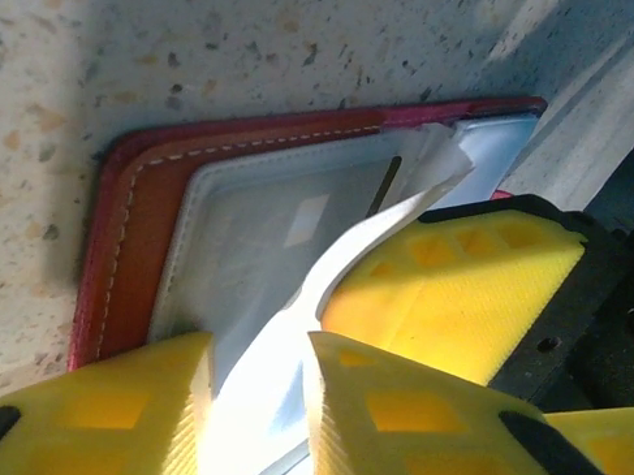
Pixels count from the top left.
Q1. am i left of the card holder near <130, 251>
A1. No

